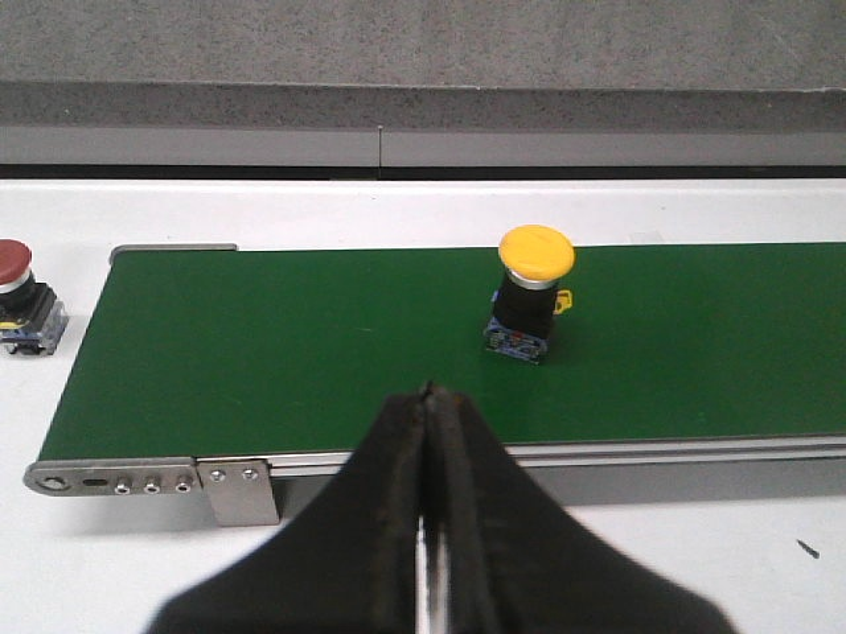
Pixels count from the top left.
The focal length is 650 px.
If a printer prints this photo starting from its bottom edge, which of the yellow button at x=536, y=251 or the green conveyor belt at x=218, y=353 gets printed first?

The green conveyor belt

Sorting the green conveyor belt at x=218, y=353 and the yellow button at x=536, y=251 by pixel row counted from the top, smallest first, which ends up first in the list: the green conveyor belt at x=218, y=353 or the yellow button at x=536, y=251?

The yellow button

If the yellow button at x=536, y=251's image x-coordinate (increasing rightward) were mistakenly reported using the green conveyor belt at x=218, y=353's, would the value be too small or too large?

Too small

